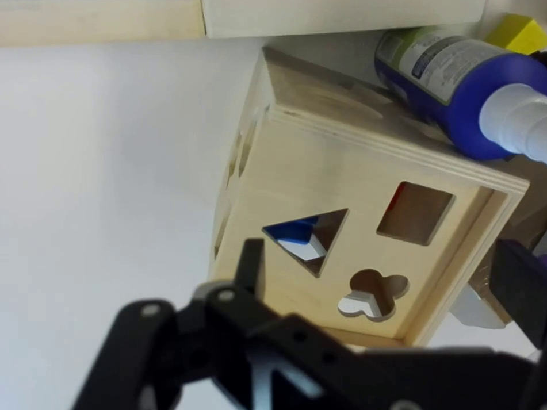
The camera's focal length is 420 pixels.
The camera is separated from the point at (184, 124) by 32.2 centimeters.
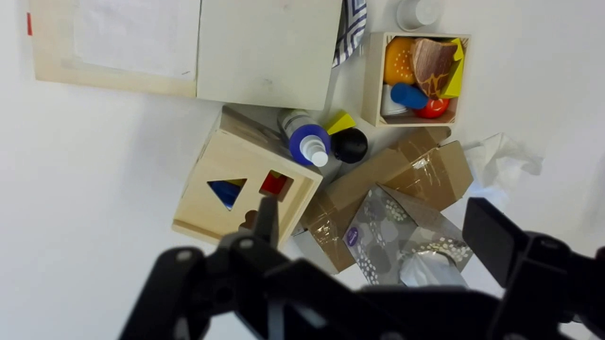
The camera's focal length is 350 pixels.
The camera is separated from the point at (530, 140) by 62.5 centimeters.
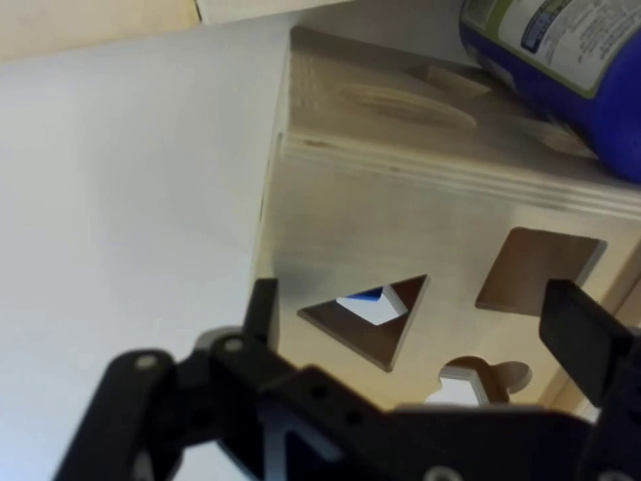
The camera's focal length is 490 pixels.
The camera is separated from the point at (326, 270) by 15.8 centimeters.
